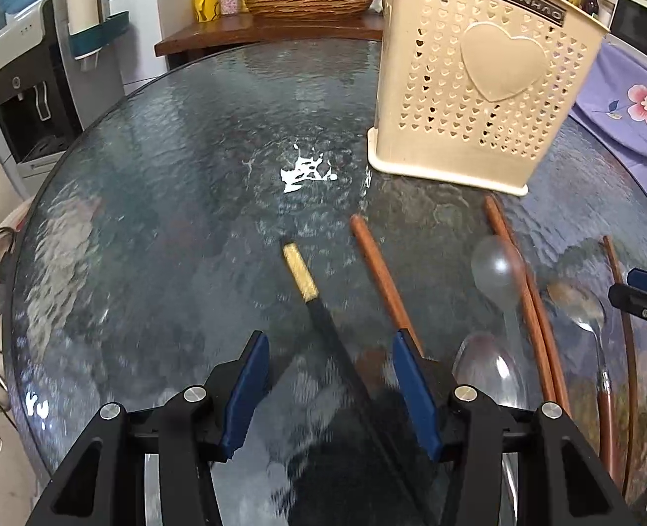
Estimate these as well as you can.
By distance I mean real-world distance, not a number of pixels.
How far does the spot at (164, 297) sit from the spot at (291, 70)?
33.9 cm.

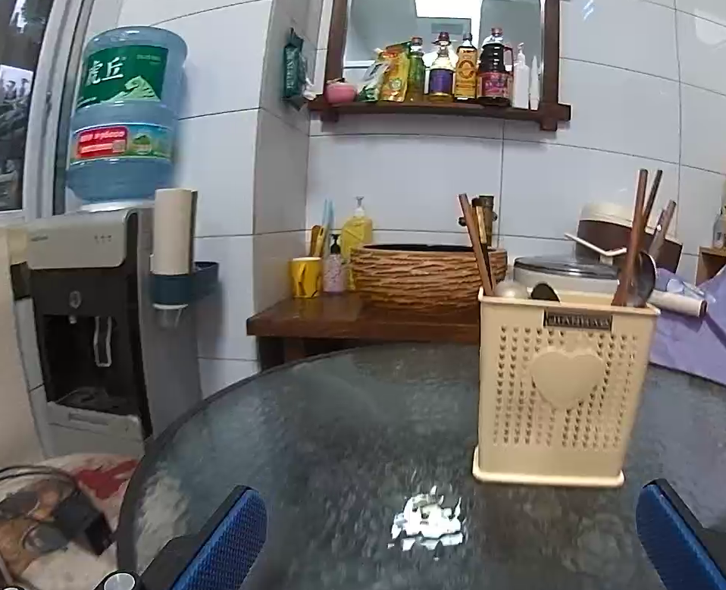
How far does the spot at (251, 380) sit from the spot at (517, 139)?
109.6 cm.

